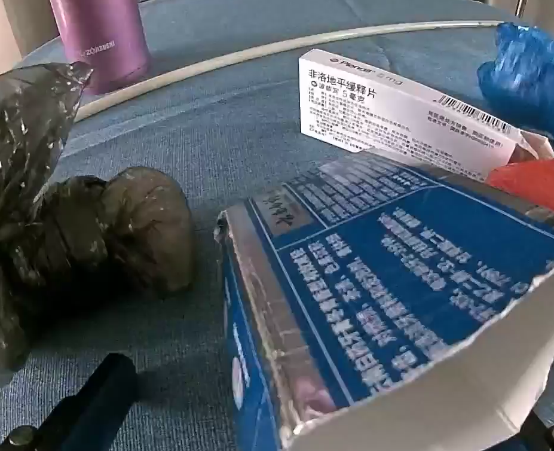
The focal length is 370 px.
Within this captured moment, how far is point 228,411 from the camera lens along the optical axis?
10.1cm

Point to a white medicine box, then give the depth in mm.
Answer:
(410,111), 137 mm

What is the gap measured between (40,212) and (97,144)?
0.10m

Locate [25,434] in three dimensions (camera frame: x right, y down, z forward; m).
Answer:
(-0.060, 0.048, 0.061)

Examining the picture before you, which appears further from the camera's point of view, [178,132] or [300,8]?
[300,8]

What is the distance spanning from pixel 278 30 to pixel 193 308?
0.860 ft

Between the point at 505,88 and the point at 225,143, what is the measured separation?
0.15 metres

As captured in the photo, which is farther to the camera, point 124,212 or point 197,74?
point 197,74

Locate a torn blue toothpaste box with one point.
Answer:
(380,320)

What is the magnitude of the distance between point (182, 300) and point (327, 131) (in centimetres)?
10.4

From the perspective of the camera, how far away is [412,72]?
0.780 feet

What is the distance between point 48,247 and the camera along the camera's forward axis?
9.8 centimetres

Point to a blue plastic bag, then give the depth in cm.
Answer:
(541, 87), 14.8 cm

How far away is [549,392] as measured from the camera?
94mm

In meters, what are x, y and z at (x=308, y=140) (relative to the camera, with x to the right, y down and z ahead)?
(0.016, -0.043, 0.182)

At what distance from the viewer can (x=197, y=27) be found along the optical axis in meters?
0.31

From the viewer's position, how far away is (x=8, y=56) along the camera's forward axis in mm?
614

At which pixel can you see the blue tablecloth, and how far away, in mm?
(183, 141), 186 mm

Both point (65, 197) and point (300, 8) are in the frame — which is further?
point (300, 8)

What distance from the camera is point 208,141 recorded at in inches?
7.28

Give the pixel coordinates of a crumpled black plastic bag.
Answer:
(10, 231)

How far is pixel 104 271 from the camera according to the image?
0.11 meters

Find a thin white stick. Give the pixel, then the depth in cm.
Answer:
(291, 45), 26.1 cm
